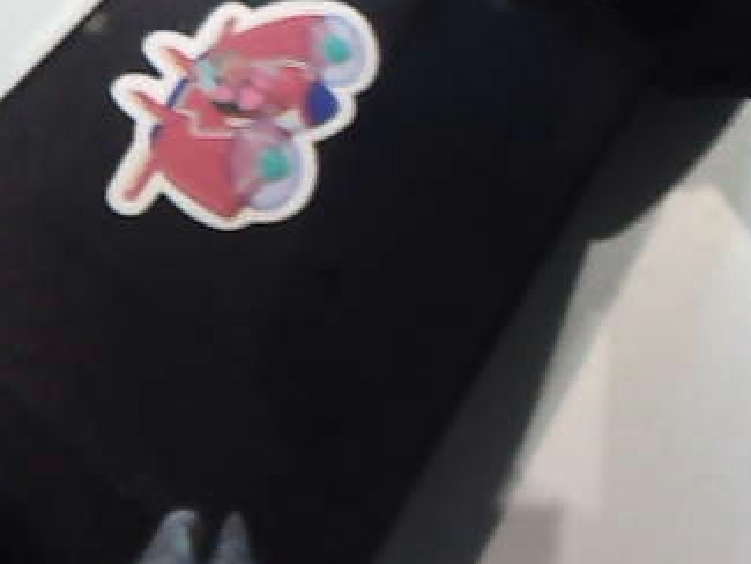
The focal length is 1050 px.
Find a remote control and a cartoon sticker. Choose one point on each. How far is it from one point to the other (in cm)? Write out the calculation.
Remote control: pixel (241, 188), depth ≈ 15.4 cm
Cartoon sticker: pixel (236, 107), depth ≈ 16.0 cm
Offset in the image plane ≈ 1.2 cm
Depth offset = 16.0 − 15.4 = 0.6 cm
Distance = √(offset in the image plane² + depth offset²) = √(1.2² + 0.6²) = 1.3 cm
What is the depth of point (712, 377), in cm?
19.6
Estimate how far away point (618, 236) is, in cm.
20.3
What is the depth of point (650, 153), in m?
0.212
